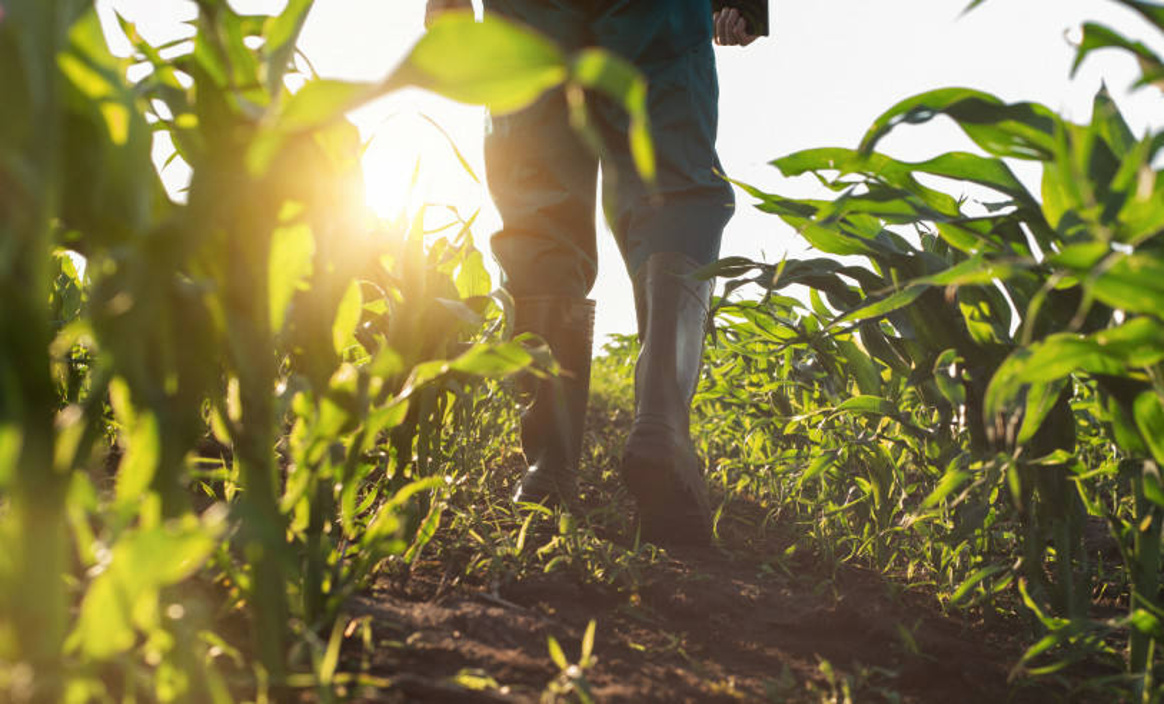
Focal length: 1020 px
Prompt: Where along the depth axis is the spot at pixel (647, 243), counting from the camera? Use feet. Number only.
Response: 4.7

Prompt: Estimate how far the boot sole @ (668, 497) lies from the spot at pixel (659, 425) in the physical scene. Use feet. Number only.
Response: 0.3

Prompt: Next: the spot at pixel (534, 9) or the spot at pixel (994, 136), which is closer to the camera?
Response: spot at pixel (994, 136)

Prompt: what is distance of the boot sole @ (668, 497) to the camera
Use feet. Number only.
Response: 4.2

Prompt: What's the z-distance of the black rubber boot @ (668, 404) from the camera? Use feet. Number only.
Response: 4.4

